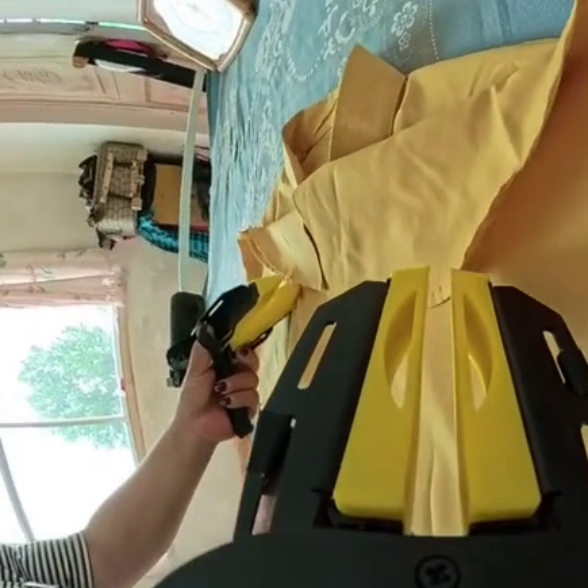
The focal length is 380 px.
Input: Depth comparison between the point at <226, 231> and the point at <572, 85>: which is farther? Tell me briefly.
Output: The point at <226, 231>.
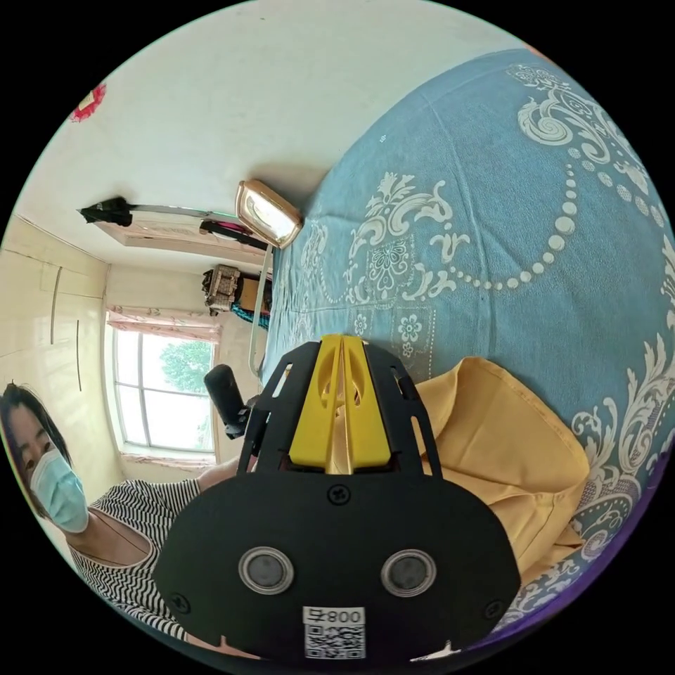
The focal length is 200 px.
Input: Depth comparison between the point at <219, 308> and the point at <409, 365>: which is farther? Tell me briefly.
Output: The point at <219, 308>.
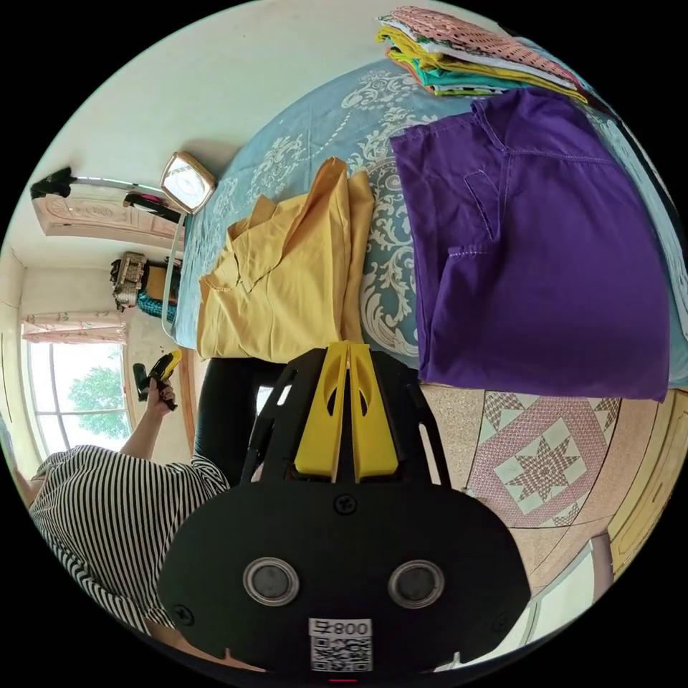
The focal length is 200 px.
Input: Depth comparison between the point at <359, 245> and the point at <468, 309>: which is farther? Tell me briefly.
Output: The point at <359, 245>.
